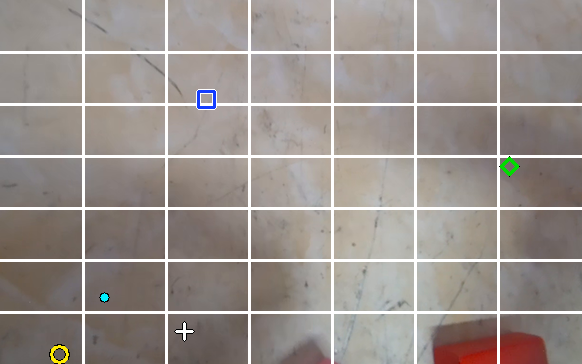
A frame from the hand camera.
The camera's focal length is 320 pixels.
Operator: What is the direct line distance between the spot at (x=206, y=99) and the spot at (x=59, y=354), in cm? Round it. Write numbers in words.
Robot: Ten centimetres.
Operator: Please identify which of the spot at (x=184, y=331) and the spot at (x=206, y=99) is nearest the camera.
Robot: The spot at (x=184, y=331).
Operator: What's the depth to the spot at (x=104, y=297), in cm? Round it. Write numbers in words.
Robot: Ten centimetres.
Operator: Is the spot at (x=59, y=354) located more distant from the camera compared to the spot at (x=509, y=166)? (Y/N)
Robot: N.
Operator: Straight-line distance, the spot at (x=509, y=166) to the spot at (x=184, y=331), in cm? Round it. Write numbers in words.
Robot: Twenty centimetres.
